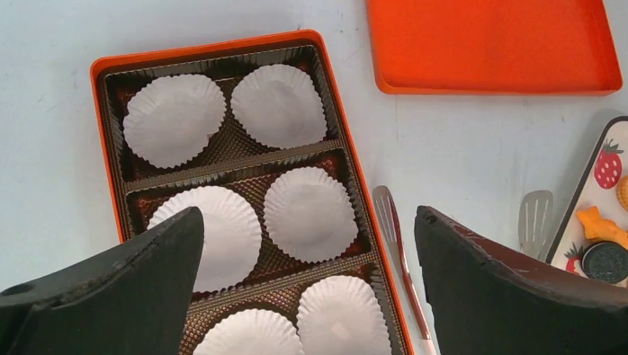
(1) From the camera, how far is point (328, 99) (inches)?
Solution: 13.9
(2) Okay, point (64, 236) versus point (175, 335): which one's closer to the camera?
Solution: point (175, 335)
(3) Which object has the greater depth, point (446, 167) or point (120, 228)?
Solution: point (446, 167)
